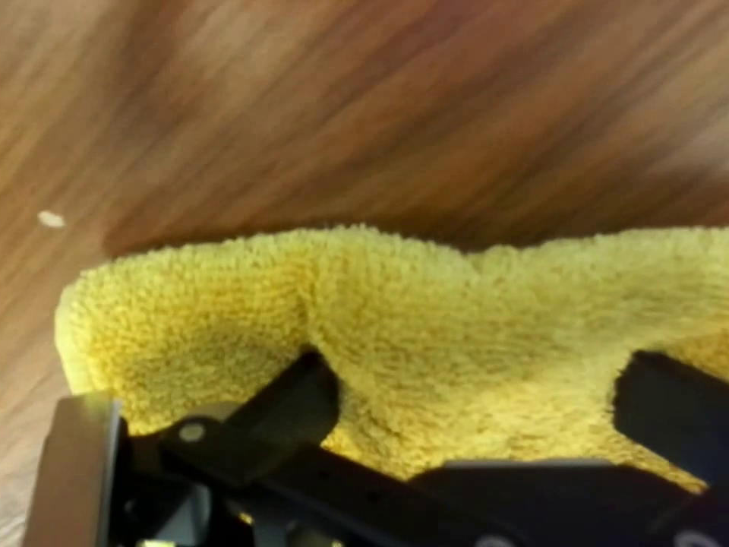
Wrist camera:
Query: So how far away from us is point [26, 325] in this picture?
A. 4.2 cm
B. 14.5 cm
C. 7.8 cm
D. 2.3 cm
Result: B
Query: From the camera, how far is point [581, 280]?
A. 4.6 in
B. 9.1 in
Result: A
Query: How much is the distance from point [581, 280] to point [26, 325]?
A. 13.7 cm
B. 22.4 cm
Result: A
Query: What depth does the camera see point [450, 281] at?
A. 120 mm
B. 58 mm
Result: A
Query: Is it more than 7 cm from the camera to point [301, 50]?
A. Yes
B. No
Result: A
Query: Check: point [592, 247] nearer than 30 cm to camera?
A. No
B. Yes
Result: B
